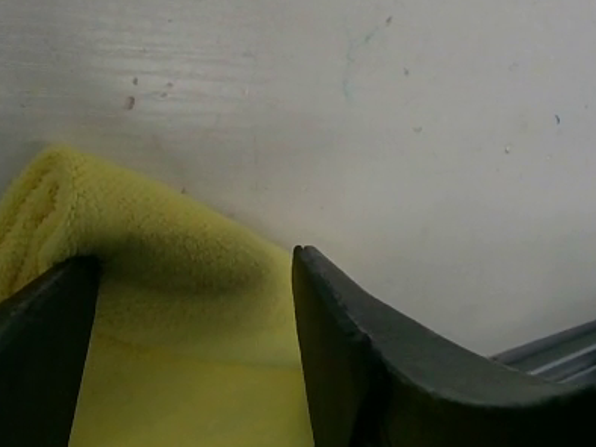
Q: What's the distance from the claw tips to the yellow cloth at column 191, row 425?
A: I'd put it at 6.8 cm.
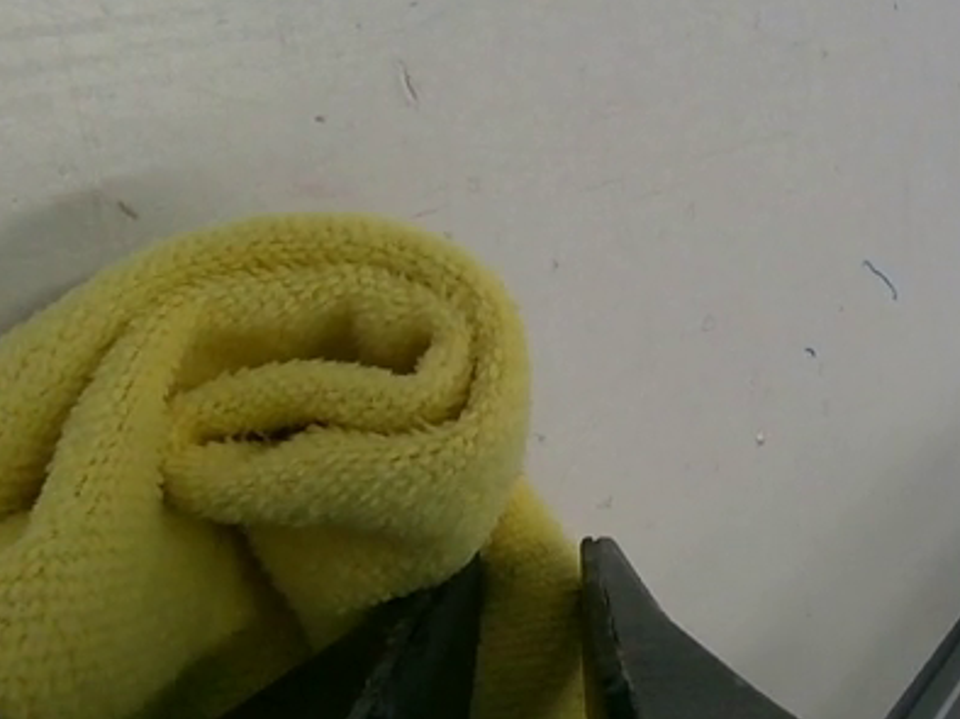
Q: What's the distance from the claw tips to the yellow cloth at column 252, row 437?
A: I'd put it at 5.3 cm.
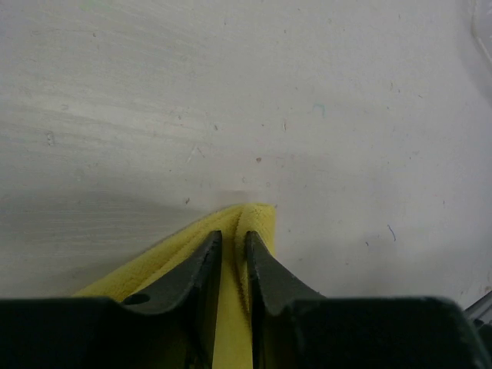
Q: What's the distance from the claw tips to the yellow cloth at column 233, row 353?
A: I'd put it at 6.3 cm.
